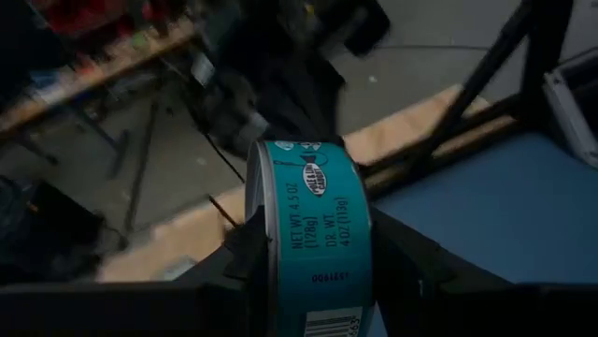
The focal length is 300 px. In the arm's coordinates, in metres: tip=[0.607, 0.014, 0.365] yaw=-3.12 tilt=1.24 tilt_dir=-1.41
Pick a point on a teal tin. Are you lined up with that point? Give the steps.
Teal tin: pixel (304, 183)
Going straight down, the gripper lands at: (328, 224)
Gap right in the picture ≈ 0.000 m
Gap up in the picture ≈ -0.003 m
Picture right, in the arm's axes = (cos(yaw), sin(yaw)) = (cos(-3.12), sin(-3.12)) = (-1.000, -0.022)
Picture up, in the arm's axes = (-sin(yaw), cos(yaw)) = (0.022, -1.000)
Move = gap right × picture right + gap up × picture up = 0.000 × (-1.000, -0.022) + (-0.003) × (0.022, -1.000) = (0.000, 0.003) m
Target = tip + move = (0.607, 0.014) + (0.000, 0.003) = (0.607, 0.017) m
Length of the move = √(0.000² + 0.003²) = 0.003 m
Lined up (within 0.02 m)? 0.003 < 0.02, so yes
